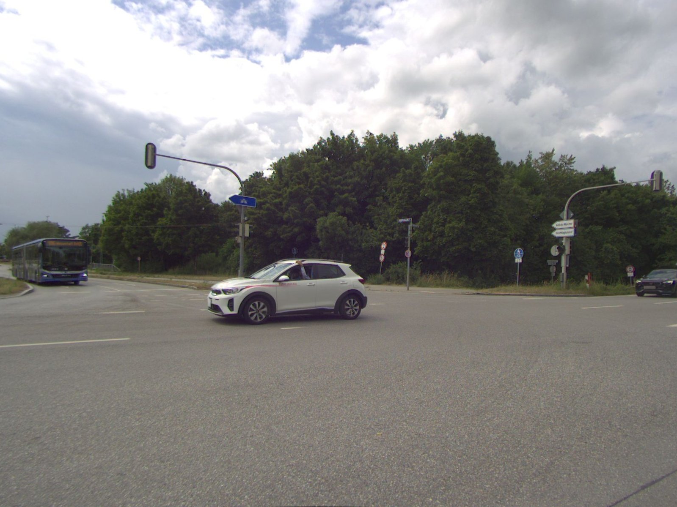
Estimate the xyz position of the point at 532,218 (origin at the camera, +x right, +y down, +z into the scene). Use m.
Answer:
(21.87, -3.80, 48.12)

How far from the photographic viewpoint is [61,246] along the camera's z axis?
2556cm

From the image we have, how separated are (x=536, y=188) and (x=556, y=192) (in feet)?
13.9

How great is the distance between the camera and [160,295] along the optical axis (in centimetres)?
1534

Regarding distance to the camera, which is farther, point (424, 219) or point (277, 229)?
point (277, 229)

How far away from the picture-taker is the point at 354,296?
1080 centimetres

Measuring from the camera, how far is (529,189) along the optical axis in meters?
48.6

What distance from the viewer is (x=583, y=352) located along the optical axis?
6907 millimetres

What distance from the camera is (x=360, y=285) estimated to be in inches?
429

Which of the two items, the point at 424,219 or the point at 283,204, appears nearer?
the point at 424,219

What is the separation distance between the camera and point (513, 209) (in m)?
39.2

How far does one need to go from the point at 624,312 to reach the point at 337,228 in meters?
25.5

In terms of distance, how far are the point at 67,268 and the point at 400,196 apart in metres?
26.6

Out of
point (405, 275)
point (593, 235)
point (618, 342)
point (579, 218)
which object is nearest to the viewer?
point (618, 342)

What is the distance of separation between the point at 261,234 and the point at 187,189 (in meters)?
22.8

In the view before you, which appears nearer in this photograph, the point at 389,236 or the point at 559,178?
the point at 389,236

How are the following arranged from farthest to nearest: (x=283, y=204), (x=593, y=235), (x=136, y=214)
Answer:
(x=136, y=214) → (x=593, y=235) → (x=283, y=204)

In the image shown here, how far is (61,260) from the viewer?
25406mm

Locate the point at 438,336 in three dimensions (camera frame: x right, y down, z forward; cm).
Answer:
(189, 153, 800)

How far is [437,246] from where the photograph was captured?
3164 cm

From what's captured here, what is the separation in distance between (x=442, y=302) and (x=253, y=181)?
45478mm

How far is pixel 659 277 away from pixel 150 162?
89.1 feet

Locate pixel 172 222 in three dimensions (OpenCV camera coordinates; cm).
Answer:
(-2276, -408, 5612)
